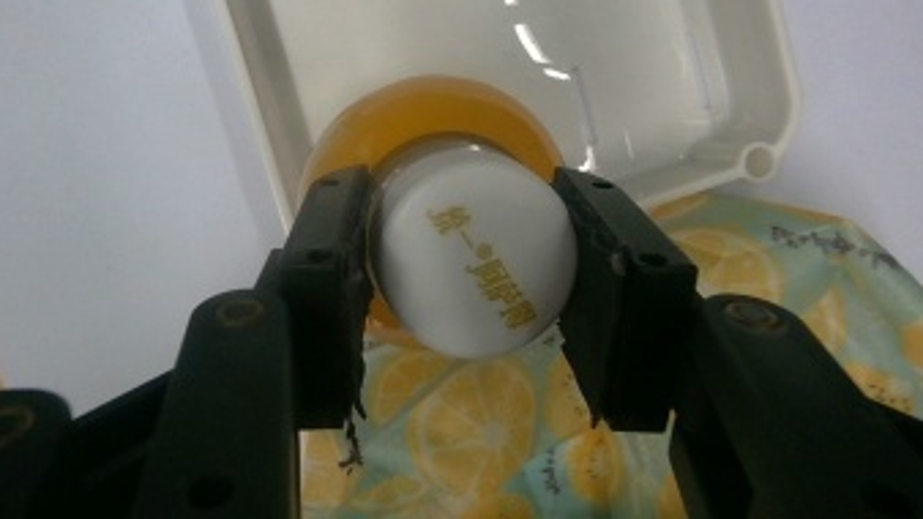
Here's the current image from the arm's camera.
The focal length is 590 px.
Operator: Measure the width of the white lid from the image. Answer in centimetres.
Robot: around 3.1 cm
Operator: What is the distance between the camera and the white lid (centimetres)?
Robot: around 8.8 cm
